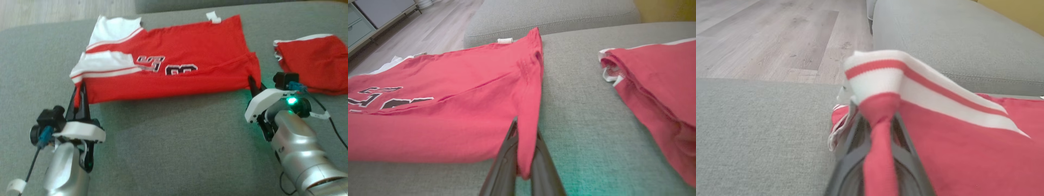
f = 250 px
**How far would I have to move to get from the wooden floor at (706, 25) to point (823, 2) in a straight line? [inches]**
46.2

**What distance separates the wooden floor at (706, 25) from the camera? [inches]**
60.9

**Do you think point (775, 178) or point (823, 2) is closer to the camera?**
point (775, 178)

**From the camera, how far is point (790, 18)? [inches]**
72.6

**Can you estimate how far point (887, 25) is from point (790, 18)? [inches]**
46.8

